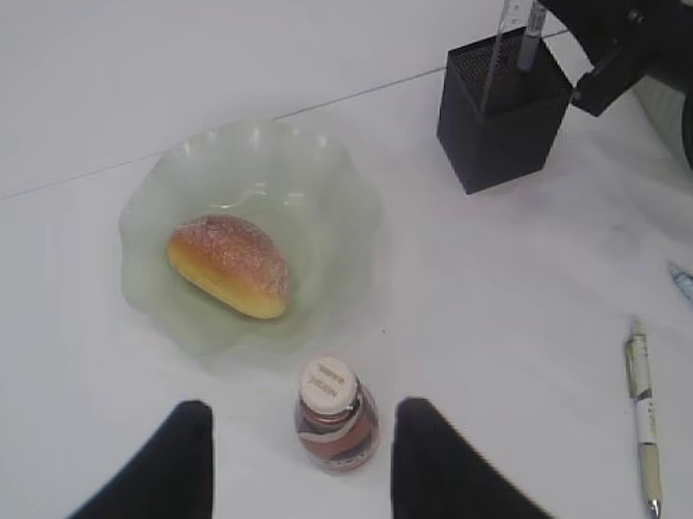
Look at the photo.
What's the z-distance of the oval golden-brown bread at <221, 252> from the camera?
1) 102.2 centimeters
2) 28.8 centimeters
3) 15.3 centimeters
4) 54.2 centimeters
4
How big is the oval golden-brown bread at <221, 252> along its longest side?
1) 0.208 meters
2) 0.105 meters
2
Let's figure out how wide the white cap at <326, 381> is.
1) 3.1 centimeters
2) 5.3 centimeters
1
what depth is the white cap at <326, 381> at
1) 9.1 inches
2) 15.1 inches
2
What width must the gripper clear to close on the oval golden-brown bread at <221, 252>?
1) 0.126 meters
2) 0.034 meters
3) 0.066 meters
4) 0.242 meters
3
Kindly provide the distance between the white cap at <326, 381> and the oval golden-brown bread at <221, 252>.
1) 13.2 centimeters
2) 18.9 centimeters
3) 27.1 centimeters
2
